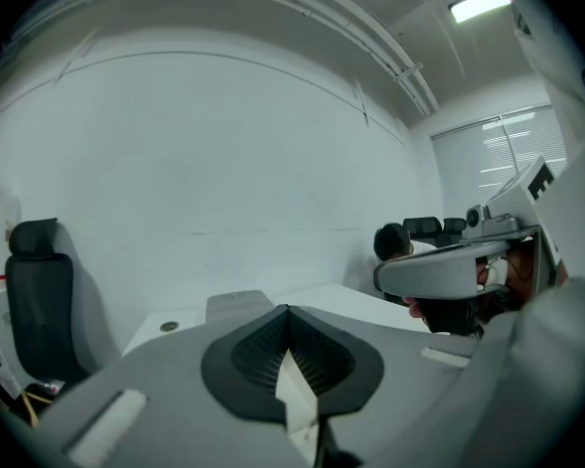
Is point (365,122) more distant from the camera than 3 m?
nope

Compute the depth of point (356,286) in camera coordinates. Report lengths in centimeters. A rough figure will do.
roughly 96 cm

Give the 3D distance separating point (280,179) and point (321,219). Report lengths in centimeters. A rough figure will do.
roughly 31 cm

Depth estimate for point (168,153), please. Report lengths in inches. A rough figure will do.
roughly 18 in

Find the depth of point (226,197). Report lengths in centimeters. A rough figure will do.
roughly 58 cm

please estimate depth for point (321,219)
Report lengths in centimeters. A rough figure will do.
roughly 82 cm

